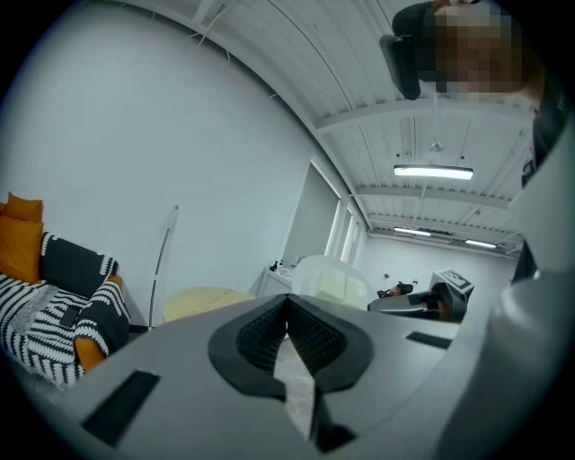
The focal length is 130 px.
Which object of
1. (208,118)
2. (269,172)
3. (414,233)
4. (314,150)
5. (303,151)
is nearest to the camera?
(208,118)

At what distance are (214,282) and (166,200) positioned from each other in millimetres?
763

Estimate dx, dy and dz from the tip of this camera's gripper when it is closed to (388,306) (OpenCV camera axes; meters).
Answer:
(0.128, 0.052, 0.034)

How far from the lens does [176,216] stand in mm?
808

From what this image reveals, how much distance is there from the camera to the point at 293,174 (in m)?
1.622

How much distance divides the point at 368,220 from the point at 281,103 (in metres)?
4.573

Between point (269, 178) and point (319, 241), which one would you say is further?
point (319, 241)

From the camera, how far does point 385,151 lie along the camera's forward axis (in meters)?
1.728

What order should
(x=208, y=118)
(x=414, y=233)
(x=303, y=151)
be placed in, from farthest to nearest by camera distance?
(x=414, y=233), (x=303, y=151), (x=208, y=118)

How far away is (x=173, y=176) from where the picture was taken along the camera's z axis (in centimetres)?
75.3

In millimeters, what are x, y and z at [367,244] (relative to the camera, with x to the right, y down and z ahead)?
(3377, 651, 5234)

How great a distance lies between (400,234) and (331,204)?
13.009 ft

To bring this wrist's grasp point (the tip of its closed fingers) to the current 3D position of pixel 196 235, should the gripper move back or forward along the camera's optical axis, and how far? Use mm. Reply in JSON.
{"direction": "forward", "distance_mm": 820}

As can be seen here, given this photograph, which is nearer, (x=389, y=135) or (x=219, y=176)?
(x=219, y=176)

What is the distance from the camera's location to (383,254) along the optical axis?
15.848 feet

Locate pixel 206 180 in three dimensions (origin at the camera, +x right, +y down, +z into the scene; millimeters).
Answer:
(-632, -383, 927)

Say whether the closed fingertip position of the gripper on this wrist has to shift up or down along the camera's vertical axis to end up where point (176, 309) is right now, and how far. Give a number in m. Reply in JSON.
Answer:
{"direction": "down", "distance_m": 0.277}

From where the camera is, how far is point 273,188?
4.680ft

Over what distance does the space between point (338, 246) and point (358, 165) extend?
1846 mm

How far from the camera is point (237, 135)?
1037 millimetres

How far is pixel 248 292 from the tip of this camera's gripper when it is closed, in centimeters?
144.3

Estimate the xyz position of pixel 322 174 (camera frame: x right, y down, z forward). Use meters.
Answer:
(0.635, -1.017, 2.378)

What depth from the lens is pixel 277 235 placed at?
1554mm

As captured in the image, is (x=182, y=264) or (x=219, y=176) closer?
(x=182, y=264)

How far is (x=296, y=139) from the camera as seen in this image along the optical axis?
157.7 centimetres

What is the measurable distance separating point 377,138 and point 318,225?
1.762 metres

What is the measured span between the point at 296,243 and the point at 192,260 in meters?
1.457
